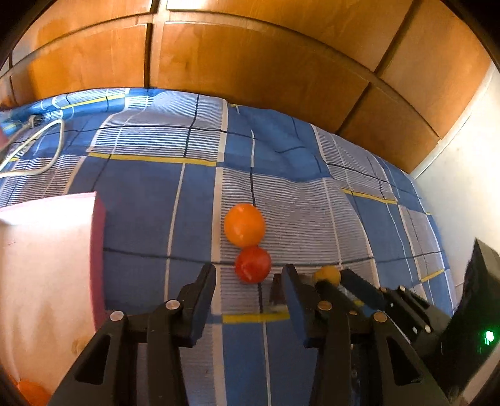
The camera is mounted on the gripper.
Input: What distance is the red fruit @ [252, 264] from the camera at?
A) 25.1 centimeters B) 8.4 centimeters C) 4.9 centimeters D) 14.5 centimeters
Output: D) 14.5 centimeters
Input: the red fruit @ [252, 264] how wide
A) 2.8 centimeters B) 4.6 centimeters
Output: A) 2.8 centimeters
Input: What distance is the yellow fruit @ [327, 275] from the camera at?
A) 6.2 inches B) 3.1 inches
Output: A) 6.2 inches
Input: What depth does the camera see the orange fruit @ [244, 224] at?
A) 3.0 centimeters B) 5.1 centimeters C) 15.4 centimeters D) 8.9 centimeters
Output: C) 15.4 centimeters
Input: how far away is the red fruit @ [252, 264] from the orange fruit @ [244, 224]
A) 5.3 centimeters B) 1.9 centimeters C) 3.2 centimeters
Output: C) 3.2 centimeters
